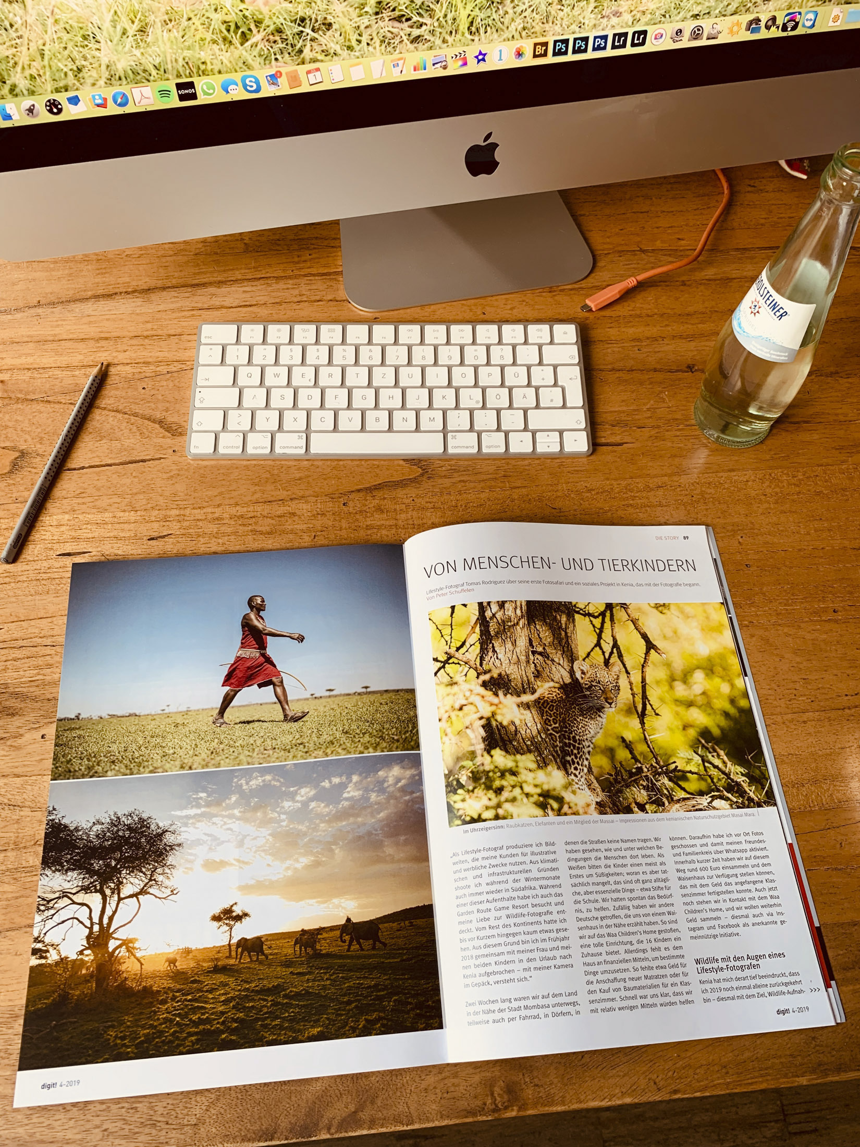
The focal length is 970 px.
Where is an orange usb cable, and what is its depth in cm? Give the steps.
Location: (660, 271)
Edges: (580, 310), (731, 197)
Apparent size = √((731 − 580)² + (310 − 197)²) = 189 px
Actual size ≈ 13.9 cm
Distance from the camera = focal length × actual size ÷ apparent size = 970 × 13.9 ÷ 189 = 71.3 cm
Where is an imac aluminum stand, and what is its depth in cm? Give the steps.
Location: (460, 251)
Edges: (343, 265), (584, 240)
Apparent size = √((584 − 343)² + (265 − 240)²) = 242 px
Actual size ≈ 18.5 cm
Distance from the camera = focal length × actual size ÷ apparent size = 970 × 18.5 ÷ 242 = 74.2 cm
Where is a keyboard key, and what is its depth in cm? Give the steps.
Location: (377, 444)
Edges: (311, 444), (444, 444)
Apparent size = 444 − 311 = 133 px
Actual size ≈ 9.1 cm
Distance from the camera = focal length × actual size ÷ apparent size = 970 × 9.1 ÷ 133 = 66.4 cm
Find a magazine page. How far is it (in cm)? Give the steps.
Location: (231, 830)
Edges: (194, 1087), (267, 555)
Apparent size = √((267 − 194)² + (1087 − 555)²) = 537 px
Actual size ≈ 30.3 cm
Distance from the camera = focal length × actual size ÷ apparent size = 970 × 30.3 ÷ 537 = 54.7 cm
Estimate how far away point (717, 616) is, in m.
0.610
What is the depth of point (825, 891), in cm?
54.0
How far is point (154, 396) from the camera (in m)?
0.677
